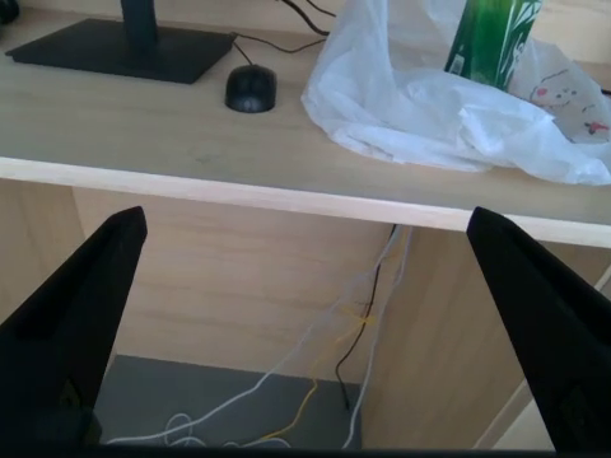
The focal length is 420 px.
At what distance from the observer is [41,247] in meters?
0.773

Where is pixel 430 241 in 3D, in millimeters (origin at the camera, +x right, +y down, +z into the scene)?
(210, 21, 724)

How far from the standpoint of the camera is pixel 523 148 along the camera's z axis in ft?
0.971

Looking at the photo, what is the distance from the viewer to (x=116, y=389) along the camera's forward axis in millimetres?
1084

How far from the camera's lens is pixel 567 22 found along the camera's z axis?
70.0cm

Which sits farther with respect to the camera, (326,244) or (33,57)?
(326,244)

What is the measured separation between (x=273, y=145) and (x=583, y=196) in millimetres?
246

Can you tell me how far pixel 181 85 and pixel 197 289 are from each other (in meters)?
0.651

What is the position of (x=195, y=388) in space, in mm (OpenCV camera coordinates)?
(-300, 433, 1105)

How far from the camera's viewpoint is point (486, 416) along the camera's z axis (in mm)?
502

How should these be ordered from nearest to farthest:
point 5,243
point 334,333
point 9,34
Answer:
point 9,34 → point 5,243 → point 334,333

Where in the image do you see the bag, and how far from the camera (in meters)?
(432, 103), 0.310 meters

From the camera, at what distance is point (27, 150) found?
1.008 feet

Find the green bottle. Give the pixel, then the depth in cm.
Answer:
(494, 31), 37.7 cm

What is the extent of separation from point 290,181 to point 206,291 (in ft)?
2.482

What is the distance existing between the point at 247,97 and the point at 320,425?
0.925m

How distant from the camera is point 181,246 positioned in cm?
92.2

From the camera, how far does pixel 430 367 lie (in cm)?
67.3

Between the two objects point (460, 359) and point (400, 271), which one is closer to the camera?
point (460, 359)
